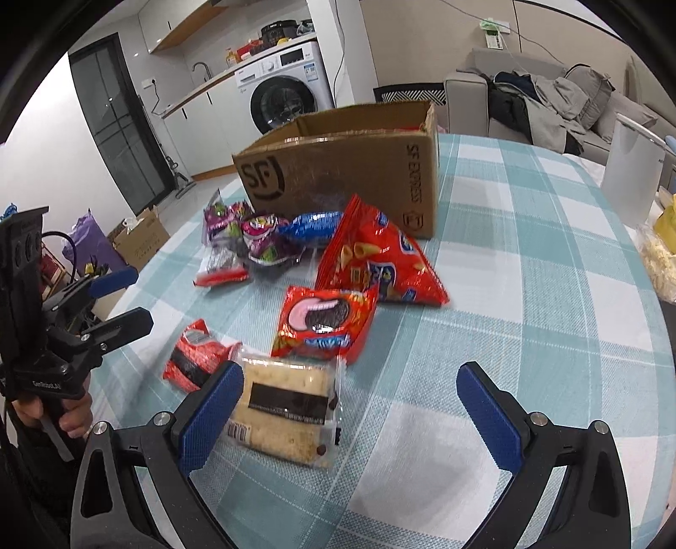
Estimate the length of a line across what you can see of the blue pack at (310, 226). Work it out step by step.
True size ≈ 3.2 cm
Opposite edges: (309, 213), (312, 245)
Apparent size = √((312 − 309)² + (245 − 213)²) = 32 px
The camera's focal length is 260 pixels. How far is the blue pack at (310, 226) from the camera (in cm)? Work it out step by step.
Depth = focal length × true size / apparent size = 260 × 3.2 / 32 = 26.0 cm
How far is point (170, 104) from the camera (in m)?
1.810
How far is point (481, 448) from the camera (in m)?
0.135
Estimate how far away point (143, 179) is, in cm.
204.3
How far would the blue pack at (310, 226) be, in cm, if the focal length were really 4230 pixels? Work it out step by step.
Depth = focal length × true size / apparent size = 4230 × 3.2 / 32 = 423.0 cm
